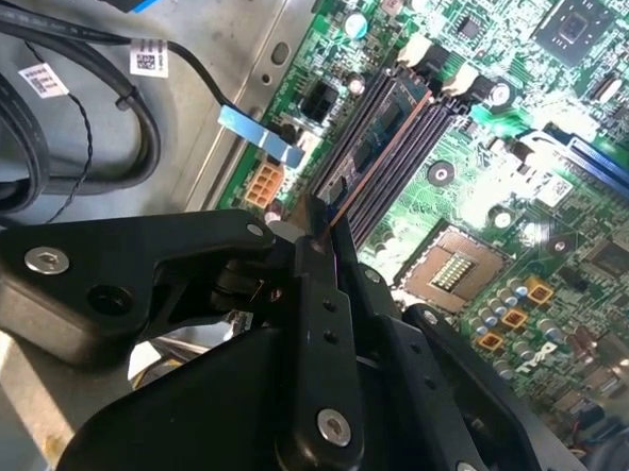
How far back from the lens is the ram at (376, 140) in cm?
17.3cm
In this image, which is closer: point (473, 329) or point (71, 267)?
Point (71, 267)
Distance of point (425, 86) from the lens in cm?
15.8cm
